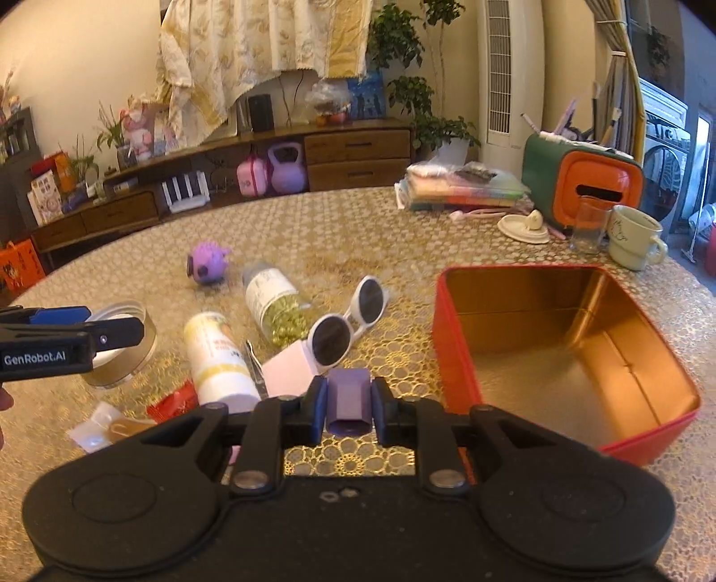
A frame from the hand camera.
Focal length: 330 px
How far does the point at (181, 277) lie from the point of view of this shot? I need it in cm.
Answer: ~42.1 cm
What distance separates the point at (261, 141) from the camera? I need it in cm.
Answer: ~143.5 cm
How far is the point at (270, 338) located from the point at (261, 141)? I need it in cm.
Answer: ~146.2 cm
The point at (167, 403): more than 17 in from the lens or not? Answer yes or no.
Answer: no
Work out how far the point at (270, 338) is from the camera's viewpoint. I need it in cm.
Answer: ~28.4 cm
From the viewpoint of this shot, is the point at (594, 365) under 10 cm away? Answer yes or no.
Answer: no
